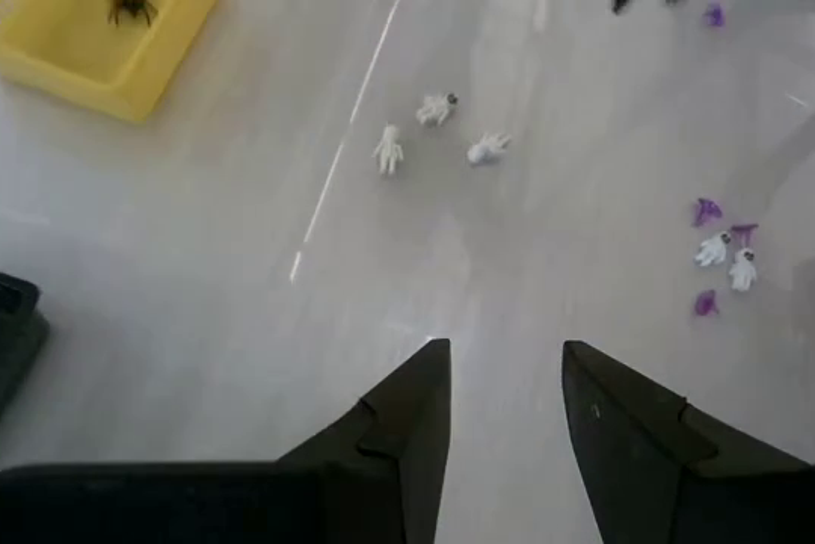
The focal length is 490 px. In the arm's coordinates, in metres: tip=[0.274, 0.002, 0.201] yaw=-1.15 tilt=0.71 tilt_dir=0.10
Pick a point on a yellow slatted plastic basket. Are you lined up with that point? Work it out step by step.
Yellow slatted plastic basket: pixel (89, 55)
Going straight down, the gripper lands at: (394, 412)
Error right in the picture ≈ -0.202 m
Error up in the picture ≈ 0.210 m
Picture right, in the arm's axes = (cos(yaw), sin(yaw)) = (cos(-1.15), sin(-1.15)) = (0.408, -0.913)
Picture up, in the arm's axes = (-sin(yaw), cos(yaw)) = (0.913, 0.408)
Move = error right · picture right + error up · picture up = -0.202 · (0.408, -0.913) + 0.210 · (0.913, 0.408) = (0.109, 0.270) m
Target = tip + move = (0.274, 0.002) + (0.109, 0.270) = (0.383, 0.272) m
Distance to move = √(0.109² + 0.270²) = 0.291 m
Lined up (within 0.02 m)? 0.291 ≥ 0.02, so no
